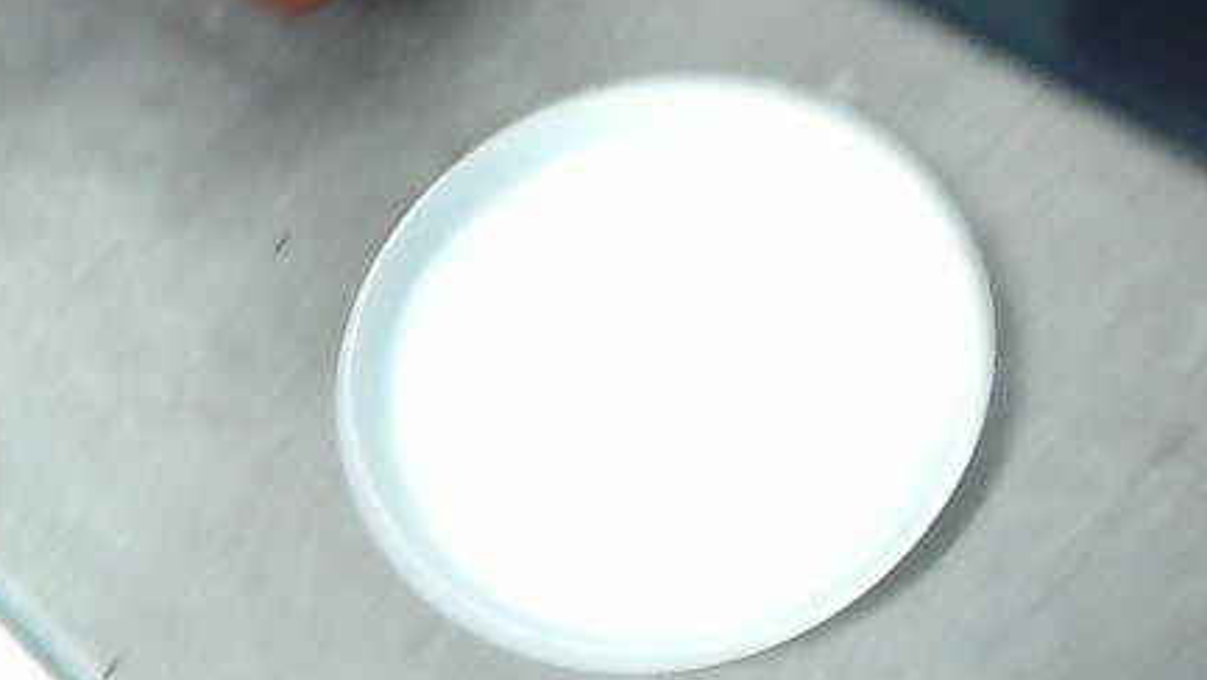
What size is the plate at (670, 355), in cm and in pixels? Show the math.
Actual size ≈ 18.7 cm
Edge pixels: (436, 604), (897, 143)
Size in pixels = √((897 - 436)² + (604 - 143)²) = 652 px
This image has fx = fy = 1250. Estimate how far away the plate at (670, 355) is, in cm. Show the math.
Distance = focal length × actual size / size in pixels = 1250 × 18.7 / 652 = 35.9 cm
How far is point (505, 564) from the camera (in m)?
0.373
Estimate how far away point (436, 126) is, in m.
0.429
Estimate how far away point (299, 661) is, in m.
0.386
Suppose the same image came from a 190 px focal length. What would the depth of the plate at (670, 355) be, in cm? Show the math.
Distance = focal length × actual size / size in pixels = 190 × 18.7 / 652 = 5.4 cm
